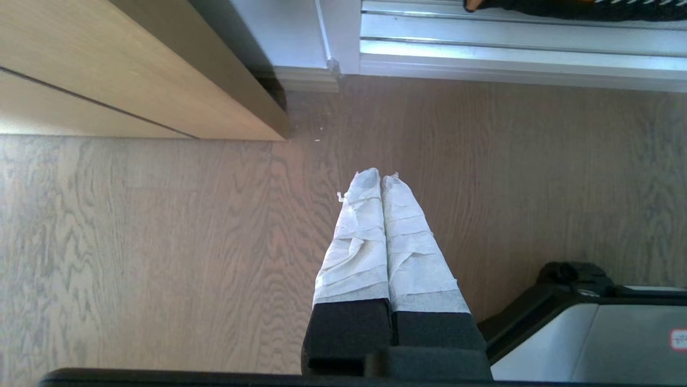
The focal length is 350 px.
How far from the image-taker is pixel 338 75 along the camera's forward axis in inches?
23.54

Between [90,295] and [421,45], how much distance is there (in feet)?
2.395

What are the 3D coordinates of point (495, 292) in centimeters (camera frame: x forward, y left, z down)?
(62.0, -26.8, 17.0)

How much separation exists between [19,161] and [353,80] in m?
0.627

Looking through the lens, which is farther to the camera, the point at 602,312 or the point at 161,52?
the point at 602,312

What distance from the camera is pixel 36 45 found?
0.234m

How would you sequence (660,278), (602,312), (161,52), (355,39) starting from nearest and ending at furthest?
(161,52)
(602,312)
(355,39)
(660,278)

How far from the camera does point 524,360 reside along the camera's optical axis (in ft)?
1.310

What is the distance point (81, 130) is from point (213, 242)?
0.275 metres

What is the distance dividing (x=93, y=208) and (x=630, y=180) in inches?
38.04

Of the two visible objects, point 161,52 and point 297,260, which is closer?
point 161,52

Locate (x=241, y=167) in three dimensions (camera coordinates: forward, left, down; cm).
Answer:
(62.7, 18.7, -5.1)

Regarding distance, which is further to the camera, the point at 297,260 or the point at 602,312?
the point at 297,260

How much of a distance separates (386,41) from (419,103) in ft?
0.408

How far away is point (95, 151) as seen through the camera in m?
0.631

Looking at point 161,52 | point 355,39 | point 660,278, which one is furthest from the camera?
point 660,278

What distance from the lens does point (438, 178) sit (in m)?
0.621

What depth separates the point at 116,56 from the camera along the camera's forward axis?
0.250 meters

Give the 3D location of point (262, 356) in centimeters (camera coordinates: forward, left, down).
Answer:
(62.7, 15.0, 28.8)

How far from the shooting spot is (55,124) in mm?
512

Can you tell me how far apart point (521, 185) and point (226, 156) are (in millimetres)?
530

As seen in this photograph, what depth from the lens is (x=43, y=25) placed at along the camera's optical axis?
0.679 ft

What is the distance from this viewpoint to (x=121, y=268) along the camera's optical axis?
0.633m
